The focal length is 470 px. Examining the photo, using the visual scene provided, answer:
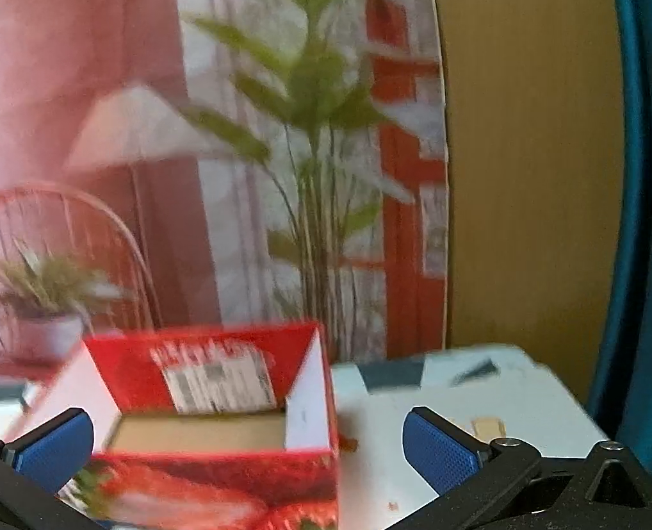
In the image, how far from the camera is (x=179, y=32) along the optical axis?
641 millimetres

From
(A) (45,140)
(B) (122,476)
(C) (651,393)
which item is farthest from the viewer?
(A) (45,140)

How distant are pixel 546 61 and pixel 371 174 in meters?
0.329

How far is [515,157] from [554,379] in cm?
32.5

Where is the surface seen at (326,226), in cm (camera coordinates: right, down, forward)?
(0.1, -6.1, 76.0)

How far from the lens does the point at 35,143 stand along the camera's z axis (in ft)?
2.199

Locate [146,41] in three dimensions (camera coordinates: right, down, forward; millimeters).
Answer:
(-259, -347, 639)

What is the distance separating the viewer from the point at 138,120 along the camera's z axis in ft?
2.225

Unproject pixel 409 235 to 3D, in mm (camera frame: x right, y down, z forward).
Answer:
(136, -48, 771)

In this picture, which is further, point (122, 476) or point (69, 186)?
point (69, 186)

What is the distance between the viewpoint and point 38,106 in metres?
0.651

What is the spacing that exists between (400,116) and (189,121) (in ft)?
1.056

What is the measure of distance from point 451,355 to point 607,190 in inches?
13.76

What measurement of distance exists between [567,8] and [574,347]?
518 mm

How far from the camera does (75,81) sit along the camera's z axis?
2.121ft

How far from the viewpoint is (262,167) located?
72.4cm

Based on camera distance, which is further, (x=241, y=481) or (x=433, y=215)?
(x=433, y=215)

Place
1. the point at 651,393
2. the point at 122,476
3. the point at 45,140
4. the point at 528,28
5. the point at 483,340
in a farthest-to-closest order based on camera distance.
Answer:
the point at 483,340
the point at 45,140
the point at 528,28
the point at 651,393
the point at 122,476

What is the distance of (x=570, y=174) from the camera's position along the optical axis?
63.9cm

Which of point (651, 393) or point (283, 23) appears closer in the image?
point (651, 393)

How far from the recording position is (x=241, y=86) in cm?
68.0

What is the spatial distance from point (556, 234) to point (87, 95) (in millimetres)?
755

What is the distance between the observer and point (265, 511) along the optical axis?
36.5cm
